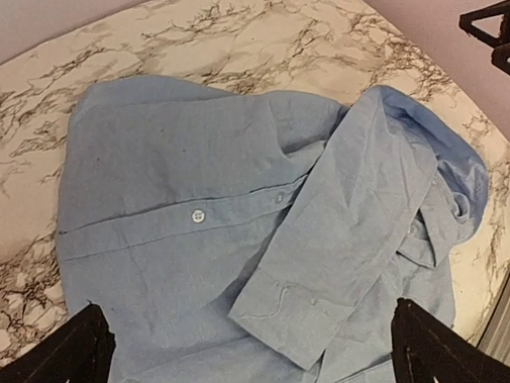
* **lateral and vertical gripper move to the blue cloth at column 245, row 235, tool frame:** Left by 0.3 centimetres, then down by 13.0 centimetres.
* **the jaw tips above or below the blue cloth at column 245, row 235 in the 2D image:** Below.
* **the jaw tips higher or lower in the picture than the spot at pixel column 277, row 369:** Higher.
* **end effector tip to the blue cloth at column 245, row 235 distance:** 24.2 centimetres.
